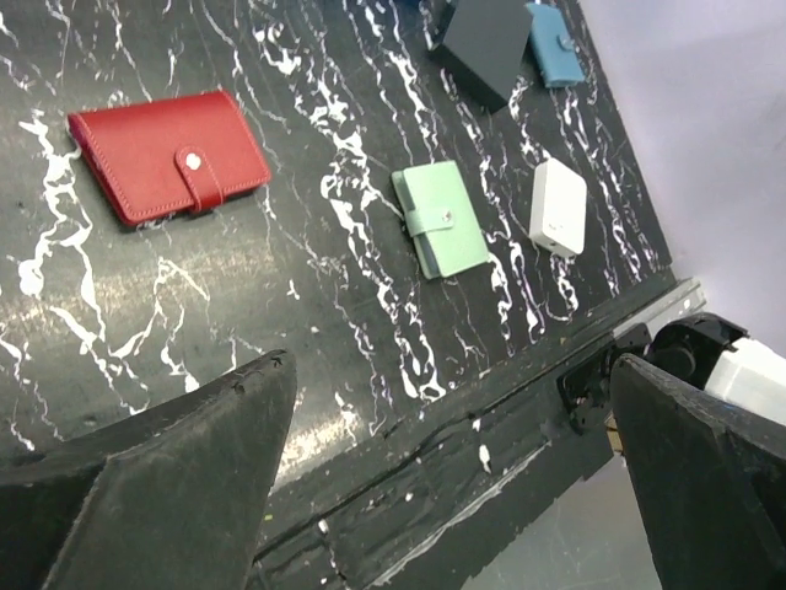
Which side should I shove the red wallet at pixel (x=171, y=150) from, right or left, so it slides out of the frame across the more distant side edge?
left
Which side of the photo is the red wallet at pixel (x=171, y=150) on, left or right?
left
